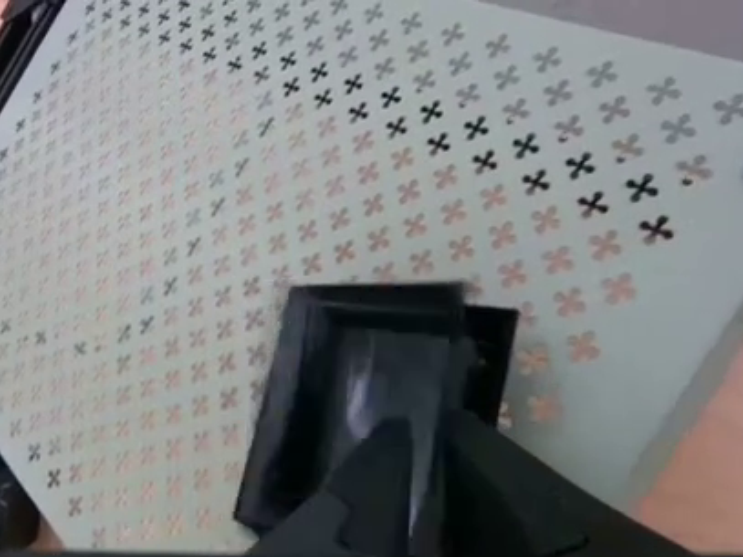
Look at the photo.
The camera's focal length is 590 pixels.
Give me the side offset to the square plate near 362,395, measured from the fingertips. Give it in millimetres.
11 millimetres left

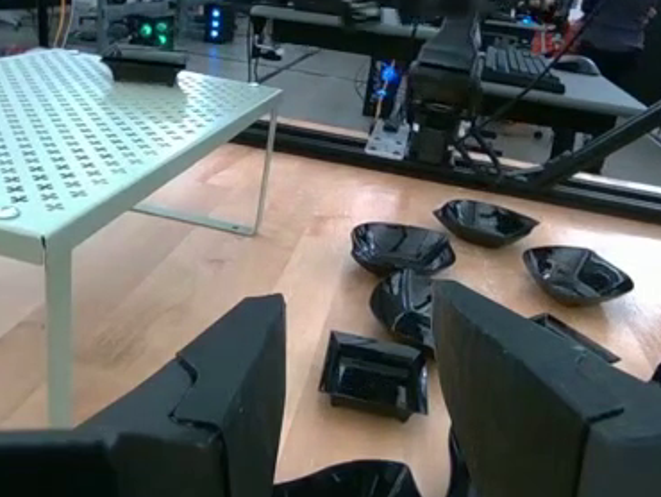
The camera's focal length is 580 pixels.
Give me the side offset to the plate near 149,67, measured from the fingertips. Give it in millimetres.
124 millimetres left

